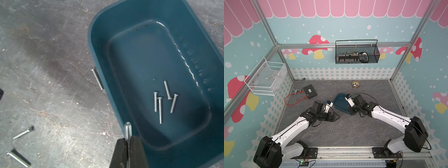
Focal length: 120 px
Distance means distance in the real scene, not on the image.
**Question:** Now find how far the spot at pixel (128, 71) is from the spot at pixel (163, 153). A rough figure will do. Use a full sentence.
**Answer:** A string stretched from the spot at pixel (163, 153) to the spot at pixel (128, 71) would measure 15 cm.

**Question:** depth from camera for the spot at pixel (9, 26)
A rough figure will do. Use a full sentence.
**Answer:** The spot at pixel (9, 26) is at a depth of 30 cm.

**Question:** From the camera, how far is the spot at pixel (77, 153)? A rough figure will do. Use a full sentence.
**Answer:** The spot at pixel (77, 153) lies at roughly 23 cm from the camera.

**Question:** how much further back is the spot at pixel (13, 94) compared to the spot at pixel (172, 35)
A rough figure will do. Use a full sentence.
**Answer:** Behind the spot at pixel (172, 35), at a greater camera distance, sits the spot at pixel (13, 94), by 4 cm.

**Question:** distance camera the spot at pixel (180, 6)
A rough figure will do. Use a full sentence.
**Answer:** Along the camera's viewing axis, the spot at pixel (180, 6) is 18 cm out.

